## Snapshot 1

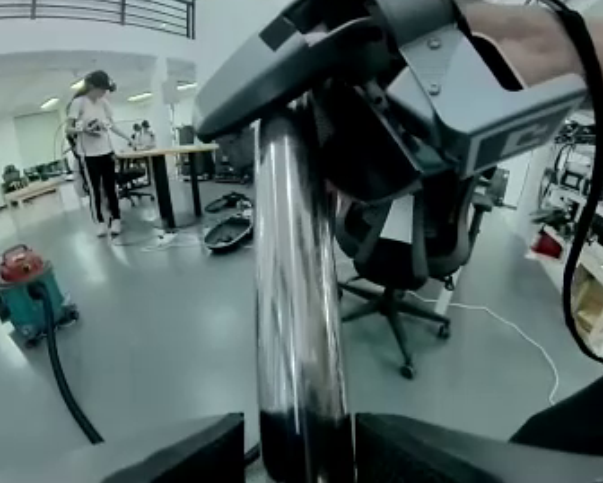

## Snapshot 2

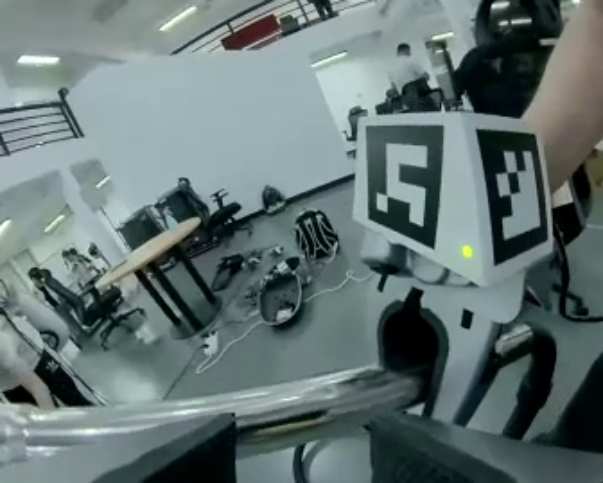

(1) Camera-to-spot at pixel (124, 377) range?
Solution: 6.3 ft.
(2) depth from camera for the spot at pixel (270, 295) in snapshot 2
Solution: That's 6.4 ft.
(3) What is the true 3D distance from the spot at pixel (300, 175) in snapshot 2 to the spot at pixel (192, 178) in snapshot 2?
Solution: The distance is about 5.9 ft.
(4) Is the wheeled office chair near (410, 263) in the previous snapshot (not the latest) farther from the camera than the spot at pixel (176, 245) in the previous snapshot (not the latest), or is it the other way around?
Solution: The spot at pixel (176, 245) in the previous snapshot (not the latest), I'd say.
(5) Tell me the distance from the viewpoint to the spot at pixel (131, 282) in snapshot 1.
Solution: About 5.4 ft.
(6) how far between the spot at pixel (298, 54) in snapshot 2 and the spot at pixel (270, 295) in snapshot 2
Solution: About 12.3 ft, straight-line.
